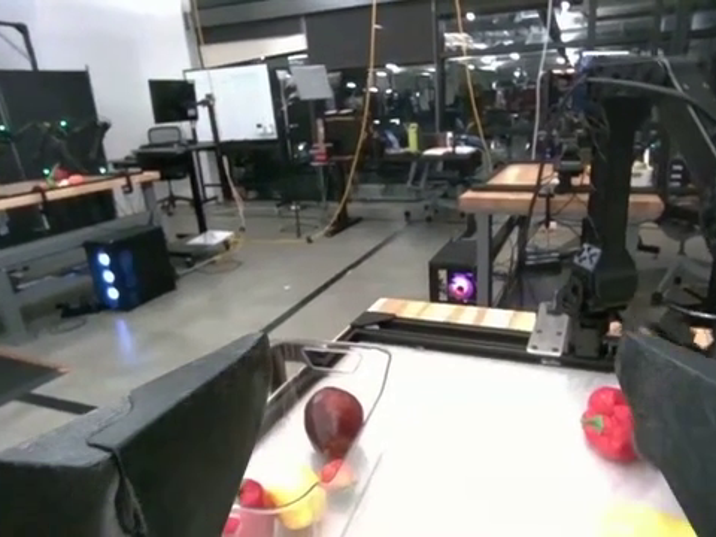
In this image, the depth of pixel (2, 373) is roughly 2.54 metres.
The distance between the lens and pixel (430, 237) is 4.26 metres.
In this image, the depth of pixel (288, 41) is roughly 4.85 metres.
Between pixel (628, 454) and pixel (536, 410), the nearer to the camera turns out to be pixel (628, 454).
Relative to the camera, pixel (39, 312) is deeper than pixel (311, 475) by 2.81 metres.
